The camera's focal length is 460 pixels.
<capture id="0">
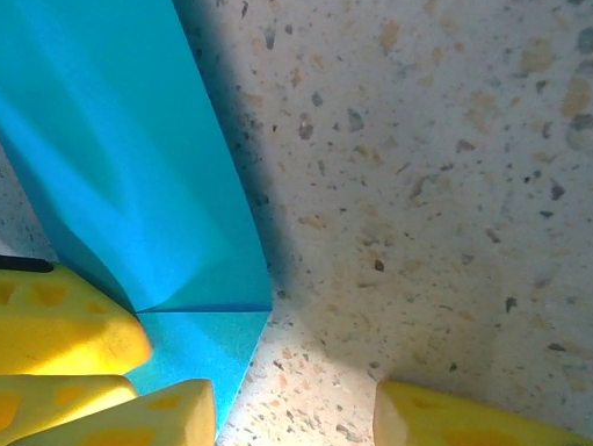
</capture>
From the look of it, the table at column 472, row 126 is 6.5cm from the camera.
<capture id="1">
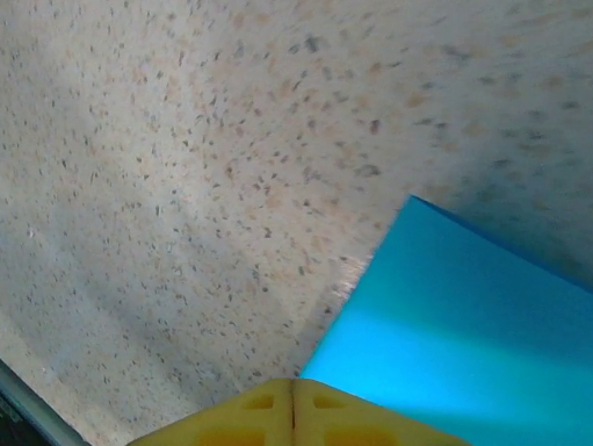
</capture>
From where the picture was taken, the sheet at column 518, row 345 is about 10.9cm away.
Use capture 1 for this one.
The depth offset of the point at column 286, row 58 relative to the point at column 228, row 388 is -5.6cm.
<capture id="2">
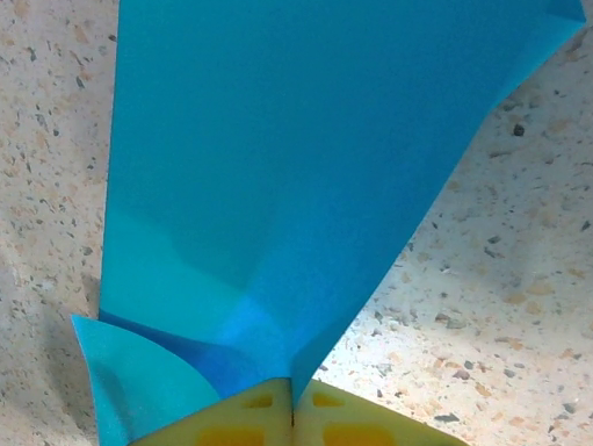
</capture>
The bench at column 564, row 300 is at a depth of 9.2cm.
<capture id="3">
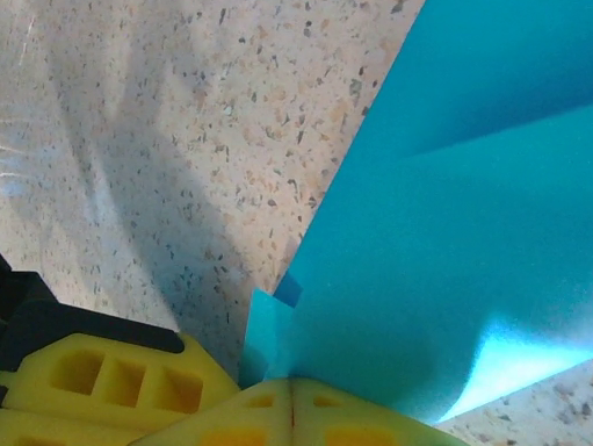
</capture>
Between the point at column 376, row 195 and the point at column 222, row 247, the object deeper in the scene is the point at column 222, row 247.
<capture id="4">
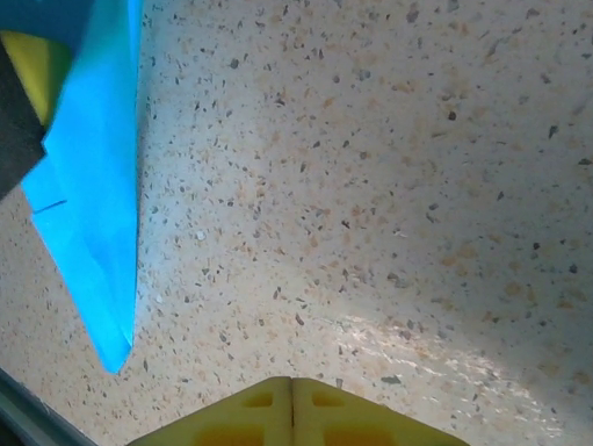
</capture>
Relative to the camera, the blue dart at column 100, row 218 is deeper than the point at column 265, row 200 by 3.6cm.
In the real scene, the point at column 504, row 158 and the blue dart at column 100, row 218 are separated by 15.3cm, point to point.
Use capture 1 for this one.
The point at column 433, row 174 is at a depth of 11.6cm.
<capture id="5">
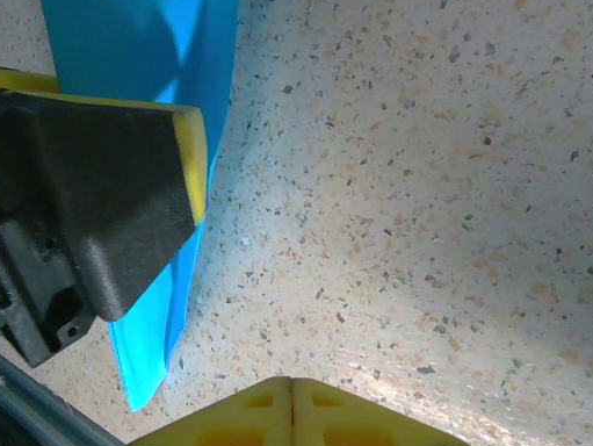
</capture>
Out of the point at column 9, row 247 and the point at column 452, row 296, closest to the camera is the point at column 9, row 247.
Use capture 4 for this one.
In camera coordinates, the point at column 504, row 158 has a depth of 10.4cm.
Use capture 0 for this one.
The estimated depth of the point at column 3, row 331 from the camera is 11.8cm.
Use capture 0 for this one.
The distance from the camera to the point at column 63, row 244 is 14.0cm.
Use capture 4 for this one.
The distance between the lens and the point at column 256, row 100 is 14.8cm.
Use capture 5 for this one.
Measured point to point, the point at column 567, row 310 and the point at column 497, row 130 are 5.2cm apart.
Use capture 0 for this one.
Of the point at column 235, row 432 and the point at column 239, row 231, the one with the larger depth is the point at column 235, row 432.
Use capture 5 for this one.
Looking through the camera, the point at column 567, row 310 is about 12.0cm away.
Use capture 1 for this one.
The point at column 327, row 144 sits 13.2cm from the camera.
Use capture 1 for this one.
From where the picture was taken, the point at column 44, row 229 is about 25.5cm away.
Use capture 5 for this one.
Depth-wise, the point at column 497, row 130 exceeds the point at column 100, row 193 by 2.1cm.
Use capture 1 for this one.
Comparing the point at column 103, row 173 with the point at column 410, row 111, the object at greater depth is the point at column 103, row 173.
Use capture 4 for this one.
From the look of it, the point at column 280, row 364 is 15.3cm from the camera.
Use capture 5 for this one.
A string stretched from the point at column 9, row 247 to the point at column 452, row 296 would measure 11.9cm.
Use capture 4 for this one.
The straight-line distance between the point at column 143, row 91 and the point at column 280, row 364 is 12.2cm.
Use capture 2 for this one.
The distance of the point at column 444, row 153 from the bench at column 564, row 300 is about 3.9cm.
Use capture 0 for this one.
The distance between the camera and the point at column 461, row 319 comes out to 7.6cm.
